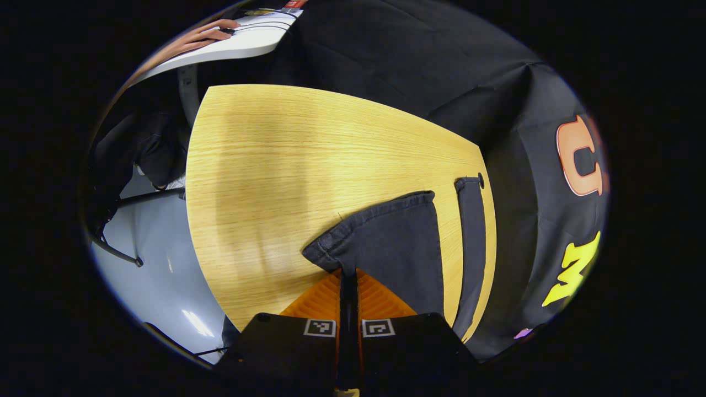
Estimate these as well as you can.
**Question:** Which one is less deep in the scene, the wooden table at <287, 165> or point <383, 131>? Reply in plain English.
**Answer:** I'd say the wooden table at <287, 165>.

**Question:** What distance separates point <389, 310> from the camera? Use inches. Reply in plain English.
**Answer:** It's 3.3in away.

**Question:** Range to the cuff at <380, 210>? Use inches. Reply in plain English.
**Answer:** It's about 7.2in away.

